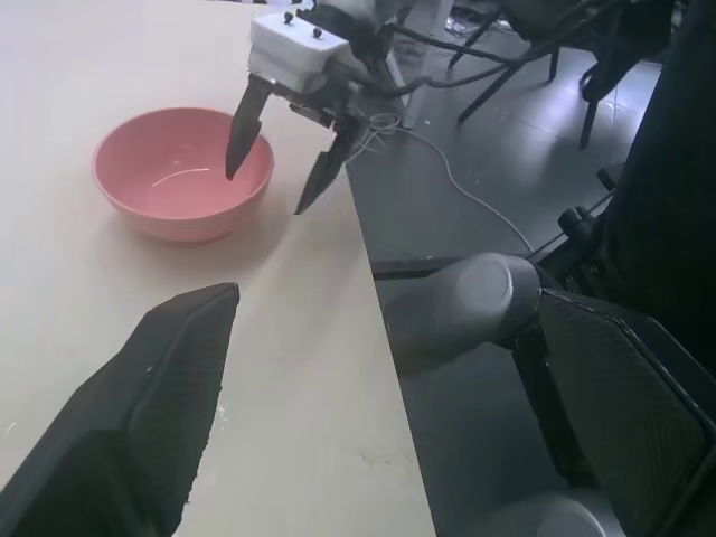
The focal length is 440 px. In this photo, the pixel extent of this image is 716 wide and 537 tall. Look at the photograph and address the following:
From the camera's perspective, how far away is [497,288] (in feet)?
1.511

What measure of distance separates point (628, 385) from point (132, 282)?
34.2 cm

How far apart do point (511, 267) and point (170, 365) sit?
1.457 feet

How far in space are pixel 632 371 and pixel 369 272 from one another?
31.3 cm

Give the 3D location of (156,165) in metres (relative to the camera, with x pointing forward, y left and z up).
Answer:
(0.385, 0.177, 0.093)

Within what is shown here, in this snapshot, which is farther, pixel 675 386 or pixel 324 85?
pixel 324 85

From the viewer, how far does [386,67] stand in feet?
1.040

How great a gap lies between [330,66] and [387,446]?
250mm

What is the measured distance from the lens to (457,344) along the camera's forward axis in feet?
1.662

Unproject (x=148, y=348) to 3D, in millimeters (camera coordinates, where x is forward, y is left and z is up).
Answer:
(67, 32, -12)

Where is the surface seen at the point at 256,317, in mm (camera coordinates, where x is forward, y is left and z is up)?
(338, 77, -36)

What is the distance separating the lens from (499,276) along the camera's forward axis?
1.518ft

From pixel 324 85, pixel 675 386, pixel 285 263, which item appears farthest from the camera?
pixel 285 263

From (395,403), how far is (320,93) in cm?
21.9

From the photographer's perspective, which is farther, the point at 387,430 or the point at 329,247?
the point at 329,247

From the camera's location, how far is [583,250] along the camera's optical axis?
48.5 cm

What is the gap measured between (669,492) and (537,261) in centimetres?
49.8

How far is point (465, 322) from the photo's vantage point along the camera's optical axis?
480 millimetres

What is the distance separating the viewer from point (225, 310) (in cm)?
9.1

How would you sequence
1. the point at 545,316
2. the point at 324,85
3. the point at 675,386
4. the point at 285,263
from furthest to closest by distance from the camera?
the point at 285,263, the point at 324,85, the point at 545,316, the point at 675,386

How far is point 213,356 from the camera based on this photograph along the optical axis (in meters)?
0.083

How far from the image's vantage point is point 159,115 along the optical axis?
0.372m

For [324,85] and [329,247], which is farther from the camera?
[329,247]
